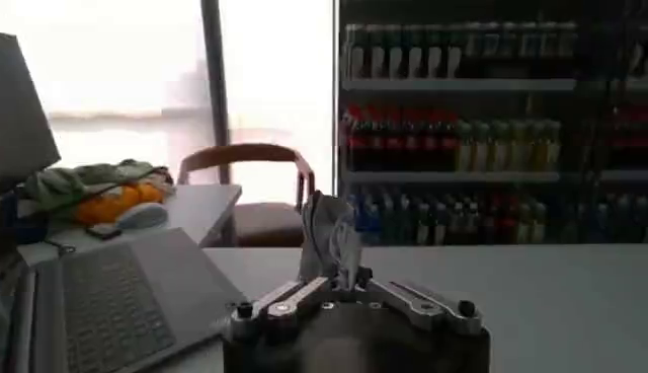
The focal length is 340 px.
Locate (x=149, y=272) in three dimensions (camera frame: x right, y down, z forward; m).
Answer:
(-0.286, 0.132, 0.541)

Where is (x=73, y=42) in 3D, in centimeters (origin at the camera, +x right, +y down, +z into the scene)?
(-134.1, -79.1, 176.6)

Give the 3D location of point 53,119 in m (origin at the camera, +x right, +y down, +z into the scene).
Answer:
(-1.564, -0.412, 1.906)

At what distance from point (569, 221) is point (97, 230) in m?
1.61

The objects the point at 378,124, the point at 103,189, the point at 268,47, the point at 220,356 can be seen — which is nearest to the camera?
the point at 220,356

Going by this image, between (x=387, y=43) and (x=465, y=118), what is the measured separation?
0.48 metres

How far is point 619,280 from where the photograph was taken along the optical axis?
1.771 feet

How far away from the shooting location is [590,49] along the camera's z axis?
4.022ft

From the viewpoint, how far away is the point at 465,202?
1.44 m

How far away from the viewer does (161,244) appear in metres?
0.64

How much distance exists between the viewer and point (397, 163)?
1349 mm

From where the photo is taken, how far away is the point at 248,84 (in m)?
1.82

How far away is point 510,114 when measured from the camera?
5.289ft

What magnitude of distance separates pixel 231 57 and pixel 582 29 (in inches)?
61.95

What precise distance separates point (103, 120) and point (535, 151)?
2.21 metres

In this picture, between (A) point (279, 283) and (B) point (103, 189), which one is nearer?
(A) point (279, 283)

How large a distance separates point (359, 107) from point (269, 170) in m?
0.74

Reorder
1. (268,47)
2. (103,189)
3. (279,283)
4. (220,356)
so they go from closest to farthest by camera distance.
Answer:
(220,356), (279,283), (103,189), (268,47)

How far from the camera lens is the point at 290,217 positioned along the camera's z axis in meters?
1.49

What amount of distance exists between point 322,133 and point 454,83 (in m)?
0.81

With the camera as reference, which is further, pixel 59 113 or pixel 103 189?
pixel 59 113

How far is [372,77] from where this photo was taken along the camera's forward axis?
1.27m

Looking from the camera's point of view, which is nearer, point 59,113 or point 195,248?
point 195,248
